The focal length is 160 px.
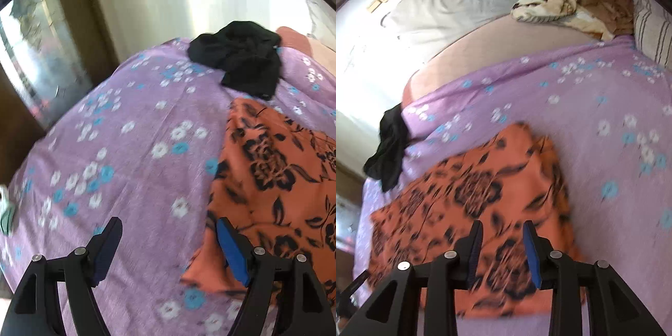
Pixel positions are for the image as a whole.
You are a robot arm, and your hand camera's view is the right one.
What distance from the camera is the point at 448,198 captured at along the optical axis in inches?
8.97

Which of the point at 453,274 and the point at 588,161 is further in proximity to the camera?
the point at 588,161

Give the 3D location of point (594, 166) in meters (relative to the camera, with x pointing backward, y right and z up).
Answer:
(-0.171, 0.110, 0.004)

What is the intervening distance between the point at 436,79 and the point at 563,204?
0.465m

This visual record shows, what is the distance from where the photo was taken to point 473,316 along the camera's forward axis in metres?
0.122

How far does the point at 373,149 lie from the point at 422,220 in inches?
38.59

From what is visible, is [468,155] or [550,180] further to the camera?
[468,155]

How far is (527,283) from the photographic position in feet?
0.407

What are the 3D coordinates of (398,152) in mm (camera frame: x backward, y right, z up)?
(-458, -361, 63)

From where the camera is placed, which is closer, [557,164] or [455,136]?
[557,164]

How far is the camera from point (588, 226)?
14.0 centimetres

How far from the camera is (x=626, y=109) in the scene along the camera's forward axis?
0.181m

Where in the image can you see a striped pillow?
(666, 43)

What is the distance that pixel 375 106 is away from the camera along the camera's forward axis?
0.612m

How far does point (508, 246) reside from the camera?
0.154 m

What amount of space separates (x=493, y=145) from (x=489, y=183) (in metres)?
0.067

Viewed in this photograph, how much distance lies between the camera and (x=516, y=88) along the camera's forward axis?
13.70 inches

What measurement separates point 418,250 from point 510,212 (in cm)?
16.6
